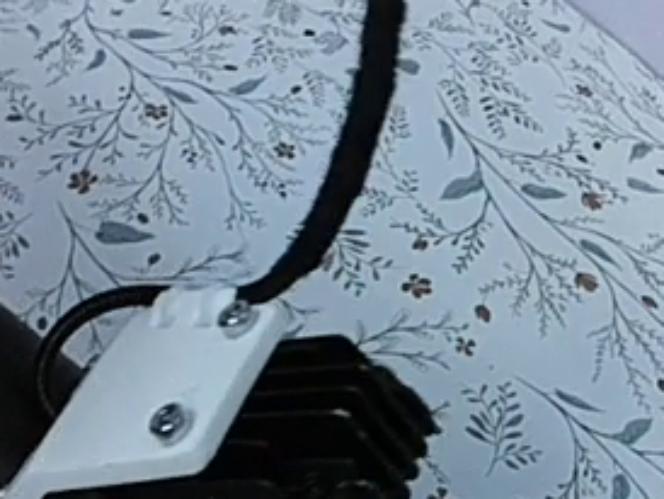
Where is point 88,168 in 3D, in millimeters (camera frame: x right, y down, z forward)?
(-148, -50, 489)

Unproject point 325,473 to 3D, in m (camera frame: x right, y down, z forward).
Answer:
(-0.001, 0.035, 0.127)

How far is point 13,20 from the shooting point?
58.2cm

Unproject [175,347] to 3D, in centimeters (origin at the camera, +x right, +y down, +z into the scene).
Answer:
(-2.9, 1.8, 15.2)

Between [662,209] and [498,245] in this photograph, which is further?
[662,209]

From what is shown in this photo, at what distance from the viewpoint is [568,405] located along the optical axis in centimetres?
41.5

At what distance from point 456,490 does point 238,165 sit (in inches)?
9.41

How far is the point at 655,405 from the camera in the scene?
0.422 meters

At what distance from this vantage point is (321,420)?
0.131 metres

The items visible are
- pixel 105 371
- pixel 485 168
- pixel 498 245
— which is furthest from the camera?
pixel 485 168

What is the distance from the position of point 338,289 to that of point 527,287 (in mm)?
111

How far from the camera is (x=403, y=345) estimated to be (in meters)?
0.429

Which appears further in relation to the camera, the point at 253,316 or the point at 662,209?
the point at 662,209

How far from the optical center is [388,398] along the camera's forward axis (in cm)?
13.8

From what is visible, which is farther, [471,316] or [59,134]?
[59,134]

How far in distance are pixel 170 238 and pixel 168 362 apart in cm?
31.6

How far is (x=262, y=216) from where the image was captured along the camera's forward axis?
478 mm

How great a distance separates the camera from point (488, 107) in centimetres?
57.7

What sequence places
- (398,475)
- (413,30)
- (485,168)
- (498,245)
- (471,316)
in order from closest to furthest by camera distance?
(398,475)
(471,316)
(498,245)
(485,168)
(413,30)

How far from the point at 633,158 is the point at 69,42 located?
1.364 feet

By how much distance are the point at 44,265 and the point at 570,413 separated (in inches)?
11.54

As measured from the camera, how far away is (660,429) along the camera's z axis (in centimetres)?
41.1

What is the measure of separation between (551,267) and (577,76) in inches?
8.65
